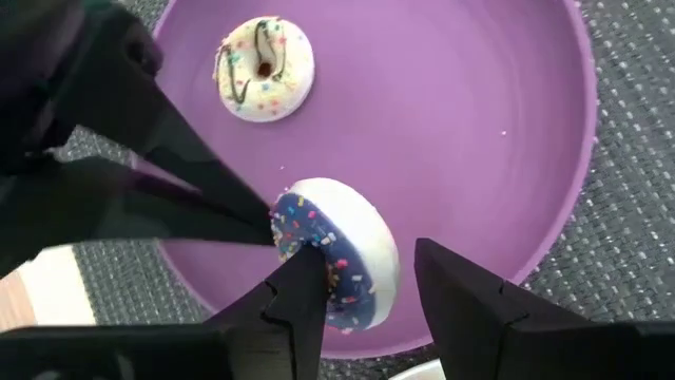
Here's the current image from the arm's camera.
**am I lined up on the purple plate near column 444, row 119 to within 0.02 m
(yes/no)**
No

**is the cream donut near column 264, row 73 more right than the gripper fingers
(yes/no)**
No

**The cream donut near column 264, row 73 relative to the end effector axis, up/down, as seen from the wrist camera in m? Round it.**
up by 0.05

**how do i move the hand so it points straight at the blue-iced sprinkled donut near column 324, row 216, left/right and up/down
Report lengths in m. Round it.**
left by 0.01, then up by 0.02

**How far is it, along the gripper's heading, from the fingertips to the cream donut near column 264, row 73 in m? Round it. Just the number.**
0.07

